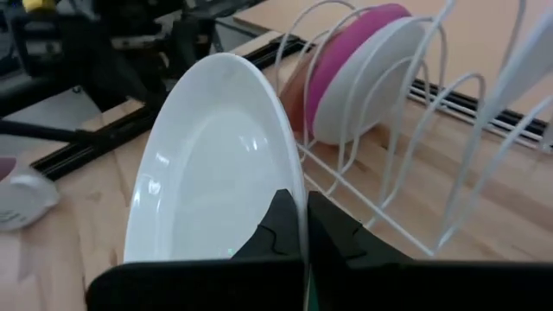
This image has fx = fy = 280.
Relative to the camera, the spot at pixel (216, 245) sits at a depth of 17.3 cm.
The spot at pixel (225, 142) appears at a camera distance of 19.2 cm.
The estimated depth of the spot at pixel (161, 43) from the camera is 30.5 cm.
